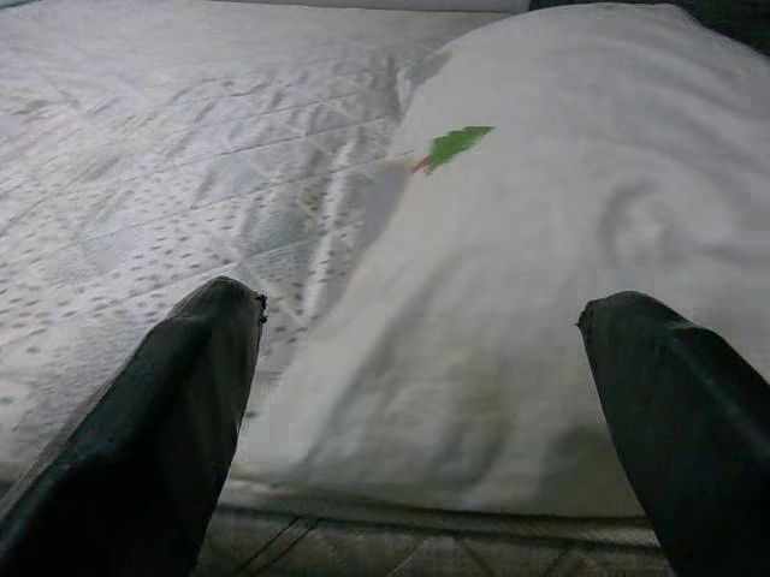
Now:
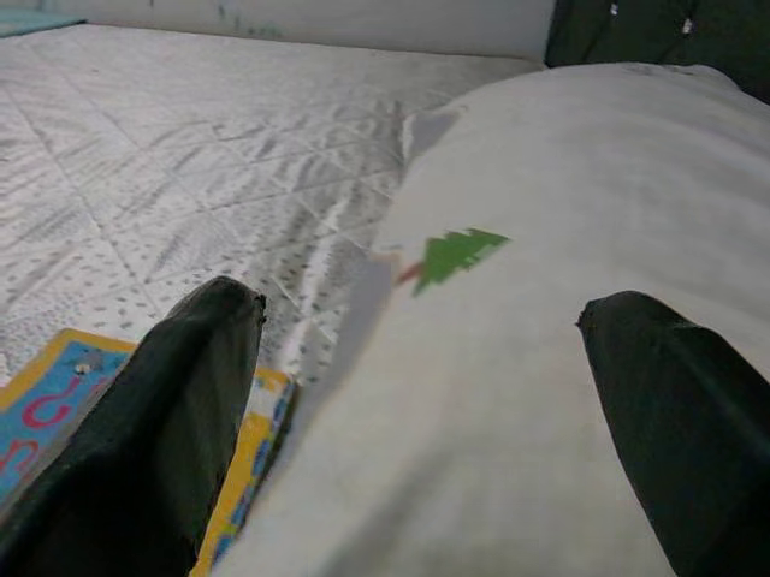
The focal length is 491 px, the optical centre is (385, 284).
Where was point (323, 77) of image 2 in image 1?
[317, 36]
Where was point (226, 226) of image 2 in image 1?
[252, 164]
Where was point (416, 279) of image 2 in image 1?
[426, 167]
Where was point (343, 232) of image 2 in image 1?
[354, 166]
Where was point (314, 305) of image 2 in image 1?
[336, 222]
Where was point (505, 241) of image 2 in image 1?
[493, 129]
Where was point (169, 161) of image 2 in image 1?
[189, 114]
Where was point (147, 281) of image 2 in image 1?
[192, 208]
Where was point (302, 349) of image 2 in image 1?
[330, 252]
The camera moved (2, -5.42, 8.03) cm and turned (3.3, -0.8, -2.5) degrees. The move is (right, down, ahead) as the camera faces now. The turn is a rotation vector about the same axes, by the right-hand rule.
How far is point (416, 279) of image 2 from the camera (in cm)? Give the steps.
Match in image 1: (426, 167)
Lens distortion: small
Corrected for the turn = (426, 167) rotated by (-3.3, 0.8, 2.5) degrees = (437, 198)
Shift in y = 198 − 279 = -81 px
Pixels from centre = 198 − 284 = -86 px
Depth = (focal length × move down − pixels from centre × move ahead) / shift = (491 × (-5.42) − (-86) × 8.03) / (-81) = (-2661.22 − (-690.58)) / (-81) = -1970.64 / (-81) = 24.3 cm
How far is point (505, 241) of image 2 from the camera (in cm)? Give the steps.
Match in image 1: (493, 129)
Lens distortion: small
Corrected for the turn = (493, 129) rotated by (-3.3, 0.8, 2.5) degrees = (504, 164)
Shift in y = 164 − 241 = -77 px
Pixels from centre = 164 − 284 = -120 px
Depth = (focal length × move down − pixels from centre × move ahead) / shift = (491 × (-5.42) − (-120) × 8.03) / (-77) = (-2661.22 − (-963.6)) / (-77) = -1697.62 / (-77) = 22.0 cm
